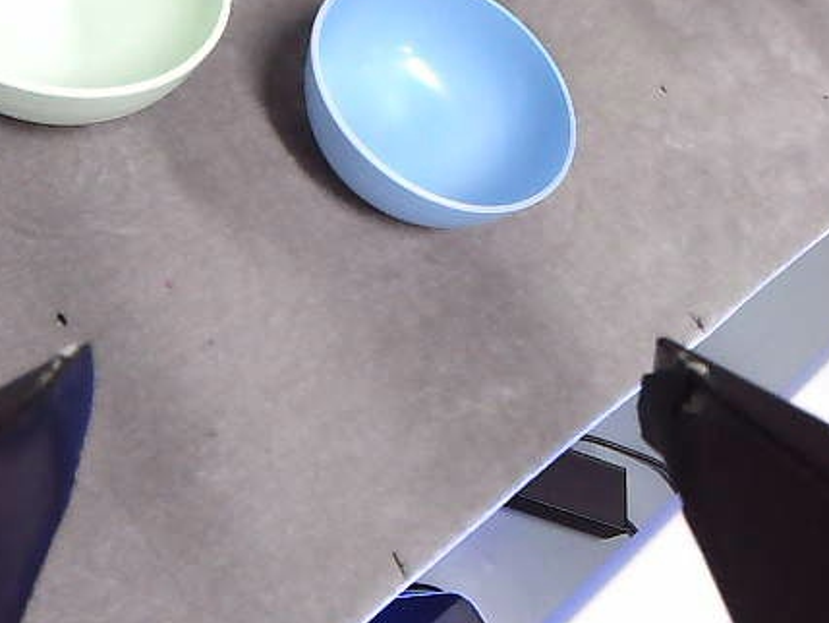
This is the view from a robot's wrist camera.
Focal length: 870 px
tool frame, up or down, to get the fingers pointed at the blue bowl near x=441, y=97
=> Down
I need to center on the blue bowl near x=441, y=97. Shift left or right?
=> Right
